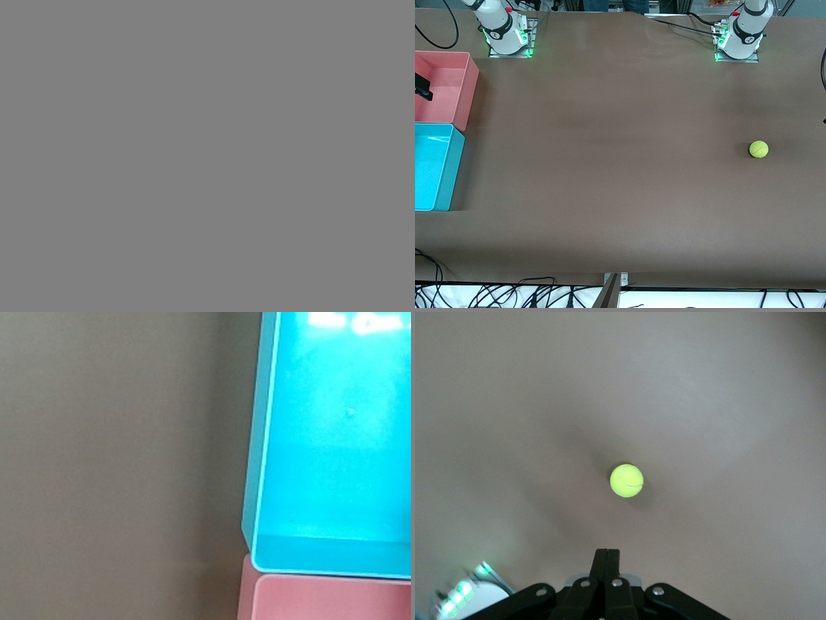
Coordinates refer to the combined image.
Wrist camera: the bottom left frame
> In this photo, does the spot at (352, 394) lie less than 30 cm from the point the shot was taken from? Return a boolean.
False
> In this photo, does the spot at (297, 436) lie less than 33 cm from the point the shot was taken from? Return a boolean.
False
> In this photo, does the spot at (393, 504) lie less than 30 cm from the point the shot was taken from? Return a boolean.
False
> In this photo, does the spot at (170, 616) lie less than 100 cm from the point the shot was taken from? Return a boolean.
True
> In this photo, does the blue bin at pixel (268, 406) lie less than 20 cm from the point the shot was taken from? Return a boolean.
False
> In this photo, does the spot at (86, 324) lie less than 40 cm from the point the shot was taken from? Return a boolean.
False
